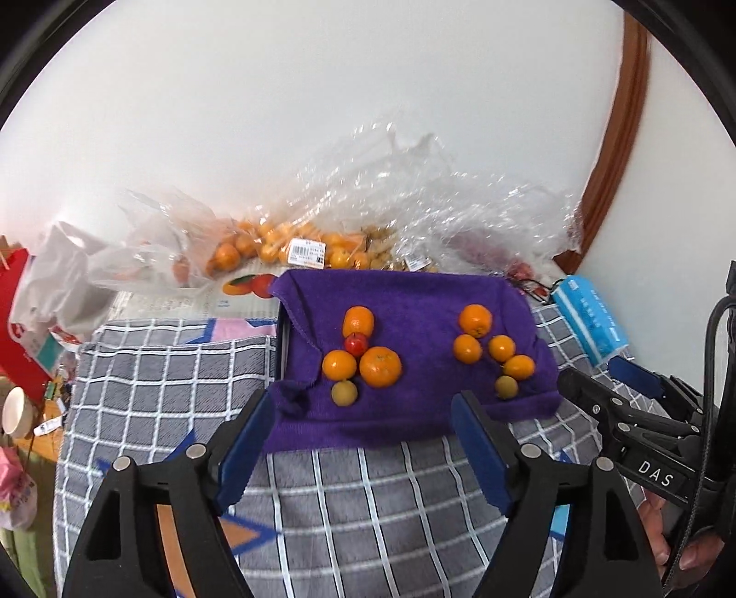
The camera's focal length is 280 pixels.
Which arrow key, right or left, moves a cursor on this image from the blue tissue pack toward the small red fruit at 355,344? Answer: left
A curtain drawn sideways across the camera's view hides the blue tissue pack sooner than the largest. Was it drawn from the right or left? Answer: right
